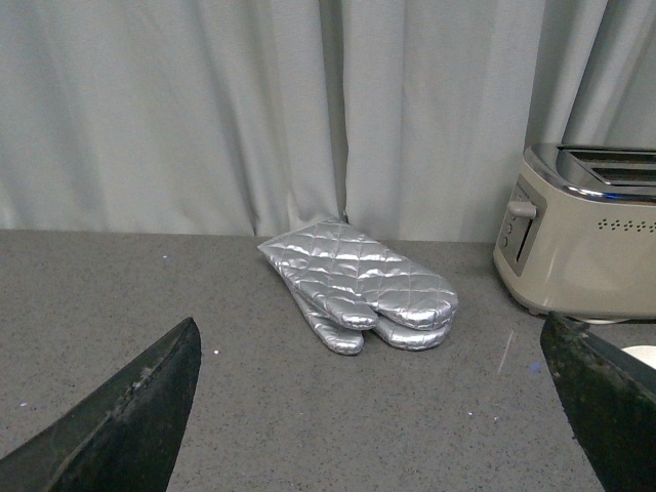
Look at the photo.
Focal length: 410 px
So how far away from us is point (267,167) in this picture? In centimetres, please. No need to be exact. 63
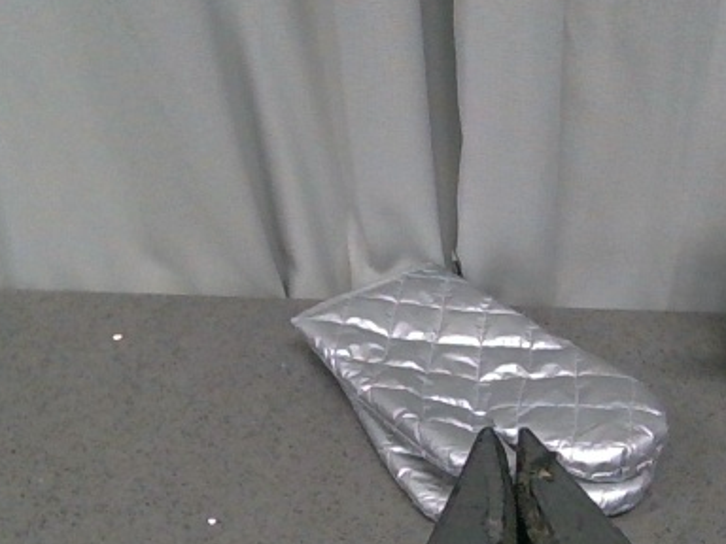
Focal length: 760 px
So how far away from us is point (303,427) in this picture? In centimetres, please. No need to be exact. 53
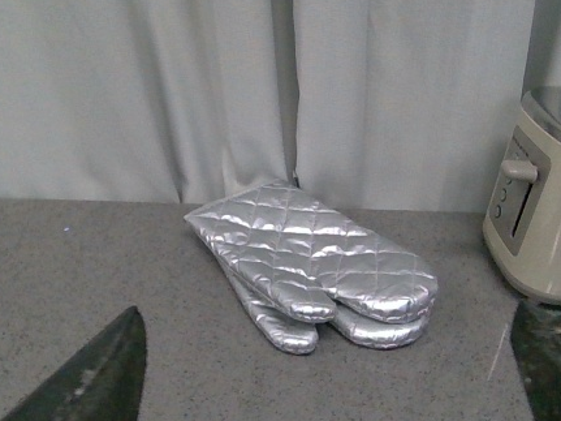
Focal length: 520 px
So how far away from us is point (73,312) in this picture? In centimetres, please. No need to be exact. 50
